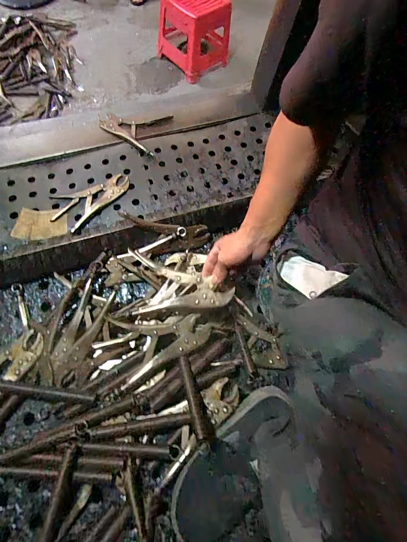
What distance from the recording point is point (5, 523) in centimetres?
56.1

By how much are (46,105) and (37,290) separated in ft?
3.272

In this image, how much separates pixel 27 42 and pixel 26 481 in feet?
5.433

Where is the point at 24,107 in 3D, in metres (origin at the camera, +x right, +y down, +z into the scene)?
(-0.802, -0.735, 1.142)

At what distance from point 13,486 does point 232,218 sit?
0.659 metres

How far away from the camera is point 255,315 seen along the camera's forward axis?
0.707 metres

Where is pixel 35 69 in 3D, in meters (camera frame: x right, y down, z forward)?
(-0.794, -0.956, 1.170)

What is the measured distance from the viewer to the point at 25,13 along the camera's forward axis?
4.171 ft

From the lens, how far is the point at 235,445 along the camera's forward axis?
58.6 centimetres

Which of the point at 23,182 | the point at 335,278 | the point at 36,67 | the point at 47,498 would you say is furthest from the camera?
the point at 36,67

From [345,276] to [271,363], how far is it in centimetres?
34.2

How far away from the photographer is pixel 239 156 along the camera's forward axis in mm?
819

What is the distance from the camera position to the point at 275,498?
1.851 ft

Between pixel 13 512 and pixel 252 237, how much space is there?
2.017 ft

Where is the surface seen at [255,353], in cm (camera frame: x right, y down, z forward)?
(10.5, 15.9, 67.3)

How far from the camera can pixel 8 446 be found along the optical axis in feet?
1.915

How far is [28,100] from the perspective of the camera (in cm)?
114.6

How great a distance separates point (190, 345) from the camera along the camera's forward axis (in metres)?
0.615

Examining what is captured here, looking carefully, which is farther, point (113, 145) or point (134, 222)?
point (113, 145)

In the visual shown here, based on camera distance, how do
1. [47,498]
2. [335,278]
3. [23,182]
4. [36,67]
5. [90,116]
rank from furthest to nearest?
[36,67] > [90,116] > [23,182] > [47,498] > [335,278]

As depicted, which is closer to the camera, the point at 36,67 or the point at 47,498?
the point at 47,498

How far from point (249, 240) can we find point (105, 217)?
0.397 m

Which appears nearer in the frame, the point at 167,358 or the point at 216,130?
the point at 167,358
